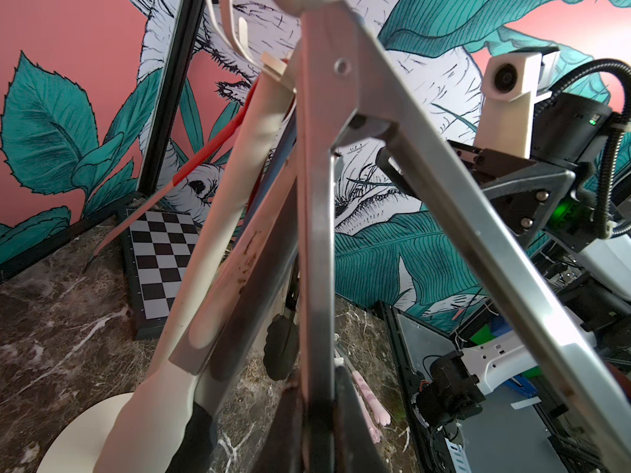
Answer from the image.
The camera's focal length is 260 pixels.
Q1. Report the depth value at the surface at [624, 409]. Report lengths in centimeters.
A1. 6.6 cm

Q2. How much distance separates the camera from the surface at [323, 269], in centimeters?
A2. 7.1 cm

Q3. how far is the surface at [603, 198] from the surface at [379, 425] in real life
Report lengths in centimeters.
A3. 46.8 cm

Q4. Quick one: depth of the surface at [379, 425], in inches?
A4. 19.9 in

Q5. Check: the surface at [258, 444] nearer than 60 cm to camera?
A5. yes

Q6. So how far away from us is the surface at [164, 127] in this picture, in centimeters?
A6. 61.8 cm

